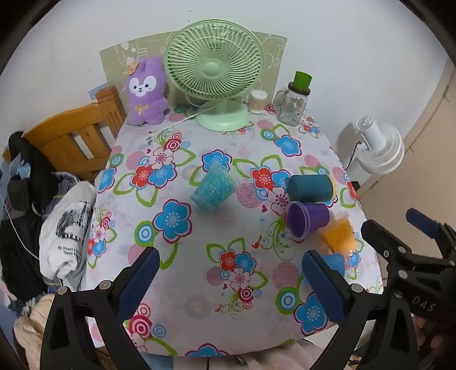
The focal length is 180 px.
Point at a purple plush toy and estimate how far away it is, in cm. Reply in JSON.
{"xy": [147, 91], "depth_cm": 40.2}
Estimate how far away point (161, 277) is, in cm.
29.0
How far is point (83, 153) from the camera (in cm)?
60.7
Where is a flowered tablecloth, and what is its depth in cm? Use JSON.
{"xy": [199, 256], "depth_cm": 31.7}
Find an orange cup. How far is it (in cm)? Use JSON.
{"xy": [341, 238], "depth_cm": 30.0}
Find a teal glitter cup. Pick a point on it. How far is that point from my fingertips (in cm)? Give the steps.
Where the fingertips would meet: at (229, 243), depth ≈ 13.1 cm
Teal glitter cup: at (214, 188), depth ≈ 32.3 cm
Ahead = object depth − fingertip depth = 32.3 − 13.1 = 19.2 cm
Right of the fingertips ≈ -2.7 cm
Down from the fingertips ≈ -5.3 cm
Straight-line distance = √(ahead² + right² + down²) = √(19.2² + (-2.7)² + (-5.3)²) = 20.1 cm
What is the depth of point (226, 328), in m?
0.251
